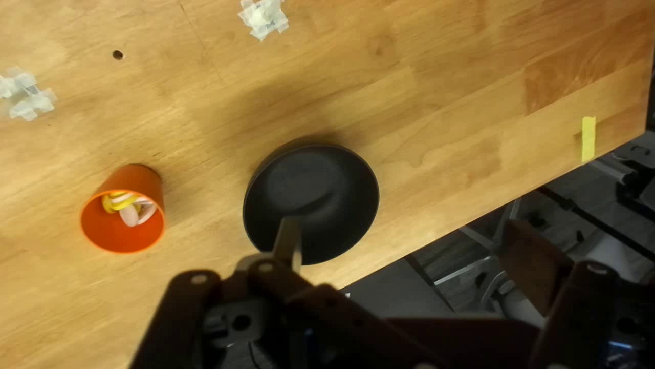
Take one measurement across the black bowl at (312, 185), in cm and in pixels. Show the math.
Actual size ≈ 16.3 cm
Edge pixels: (250, 182), (373, 221)
Apparent size = √((373 − 250)² + (221 − 182)²) = 129 px
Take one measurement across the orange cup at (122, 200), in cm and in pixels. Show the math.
Actual size ≈ 9.4 cm
Edge pixels: (122, 166), (122, 252)
Apparent size = 252 − 166 = 86 px
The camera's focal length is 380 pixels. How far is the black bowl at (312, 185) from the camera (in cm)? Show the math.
Depth = focal length × actual size / apparent size = 380 × 16.3 / 129 = 48.0 cm
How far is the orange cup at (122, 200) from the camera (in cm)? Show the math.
Depth = focal length × actual size / apparent size = 380 × 9.4 / 86 = 41.5 cm
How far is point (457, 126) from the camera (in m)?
0.53
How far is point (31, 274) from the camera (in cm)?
46.9
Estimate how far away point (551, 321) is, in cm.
8.6
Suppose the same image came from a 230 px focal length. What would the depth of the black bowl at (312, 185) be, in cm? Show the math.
Depth = focal length × actual size / apparent size = 230 × 16.3 / 129 = 29.1 cm
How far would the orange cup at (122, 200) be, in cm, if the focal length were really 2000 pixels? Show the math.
Depth = focal length × actual size / apparent size = 2000 × 9.4 / 86 = 218.6 cm
